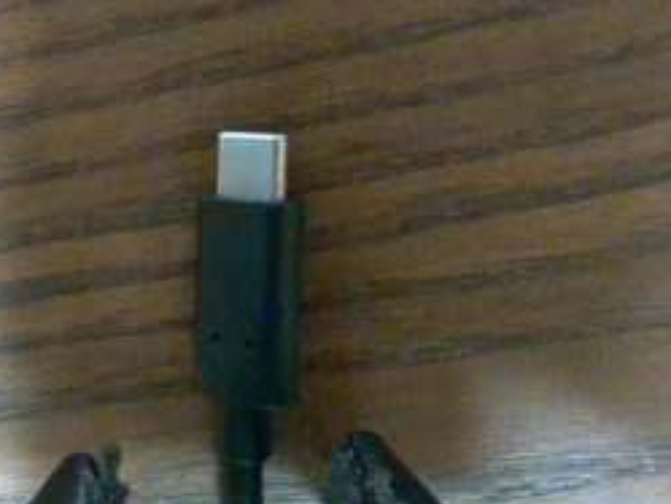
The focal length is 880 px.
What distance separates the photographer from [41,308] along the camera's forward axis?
0.10 metres

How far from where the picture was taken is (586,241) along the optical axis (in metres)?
0.10

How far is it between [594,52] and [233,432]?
0.06 metres

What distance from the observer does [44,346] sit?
10.1 centimetres

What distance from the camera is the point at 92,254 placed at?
100 mm

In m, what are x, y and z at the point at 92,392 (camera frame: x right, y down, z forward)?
(-0.029, 0.017, 0.103)

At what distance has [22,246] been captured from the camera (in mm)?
99

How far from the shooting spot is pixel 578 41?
0.10 metres

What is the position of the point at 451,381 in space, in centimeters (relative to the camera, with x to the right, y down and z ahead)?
(1.3, 1.4, 10.3)

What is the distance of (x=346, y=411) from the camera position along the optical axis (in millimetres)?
104

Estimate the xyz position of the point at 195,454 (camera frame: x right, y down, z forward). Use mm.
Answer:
(-17, 24, 104)

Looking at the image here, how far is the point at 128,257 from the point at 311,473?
0.109 feet

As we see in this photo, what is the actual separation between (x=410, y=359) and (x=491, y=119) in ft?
0.09

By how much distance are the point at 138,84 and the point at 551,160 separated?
0.151ft

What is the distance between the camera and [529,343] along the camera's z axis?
0.10 metres

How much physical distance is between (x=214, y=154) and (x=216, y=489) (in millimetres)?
40

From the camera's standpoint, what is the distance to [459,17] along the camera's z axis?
0.315ft

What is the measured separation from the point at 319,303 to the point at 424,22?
0.109 feet
